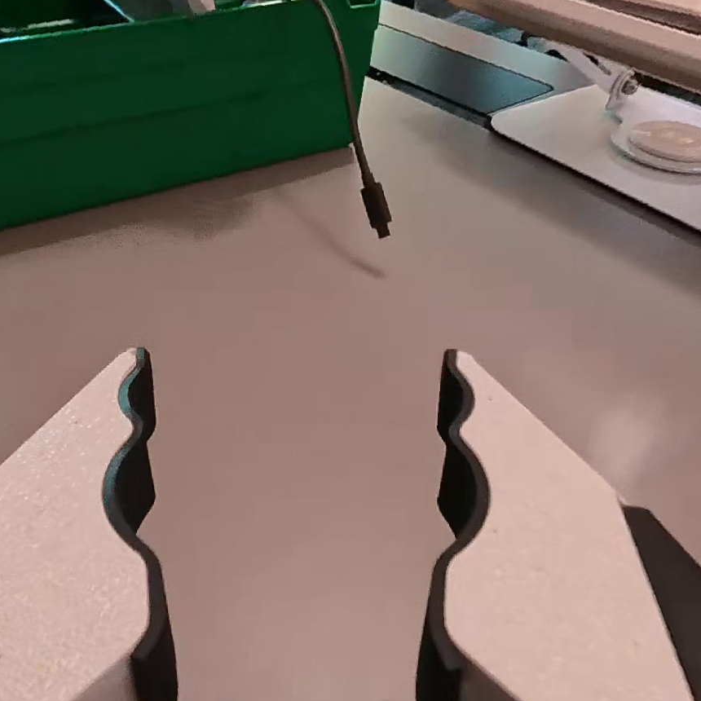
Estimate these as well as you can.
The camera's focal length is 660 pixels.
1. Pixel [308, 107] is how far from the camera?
450 millimeters
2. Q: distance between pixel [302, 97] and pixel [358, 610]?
338 millimeters
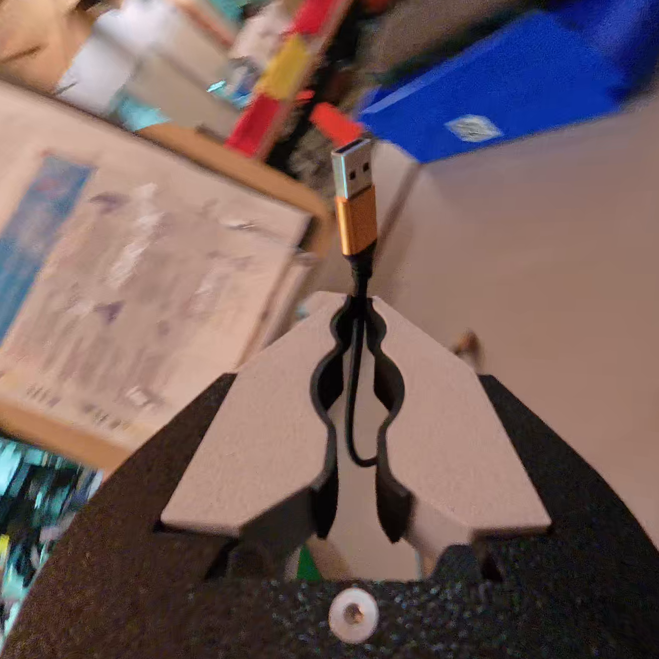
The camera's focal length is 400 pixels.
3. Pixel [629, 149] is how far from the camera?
269 millimeters
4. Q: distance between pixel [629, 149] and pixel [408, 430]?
309 millimeters
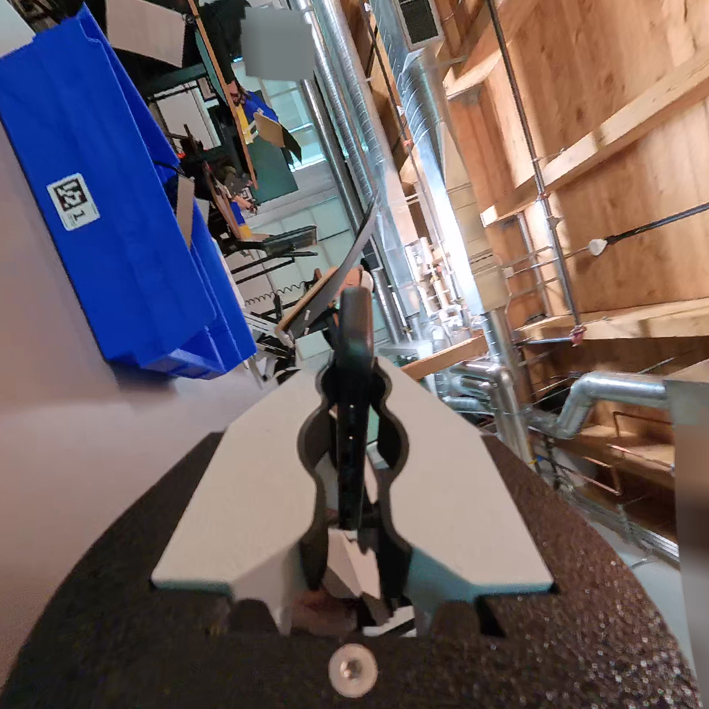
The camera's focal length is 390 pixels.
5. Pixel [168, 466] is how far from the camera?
364 millimeters
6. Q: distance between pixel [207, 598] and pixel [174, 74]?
3577 millimeters
